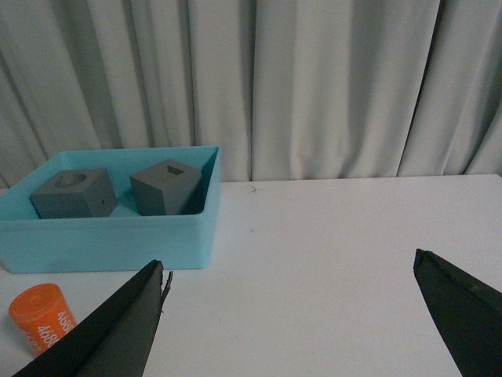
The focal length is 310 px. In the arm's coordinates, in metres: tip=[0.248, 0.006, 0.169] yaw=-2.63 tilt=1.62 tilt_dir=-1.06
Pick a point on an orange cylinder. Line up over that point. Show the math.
Orange cylinder: at (41, 313)
Going straight down, the gripper lands: below the image
Gap right in the image ≈ -0.223 m
Gap up in the image ≈ 0.139 m
Image right, in the arm's axes = (cos(yaw), sin(yaw)) = (cos(-2.63), sin(-2.63)) = (-0.872, -0.490)
Image up, in the arm's axes = (-sin(yaw), cos(yaw)) = (0.490, -0.872)
Move = gap right × image right + gap up × image up = -0.223 × (-0.872, -0.490) + 0.139 × (0.490, -0.872) = (0.263, -0.012) m
Goal = tip + move = (0.248, 0.006) + (0.263, -0.012) = (0.511, -0.006) m
Length of the move = √(0.263² + (-0.012)²) = 0.263 m
Lined up before the move (within 0.02 m)? 0.263 ≥ 0.02, so no
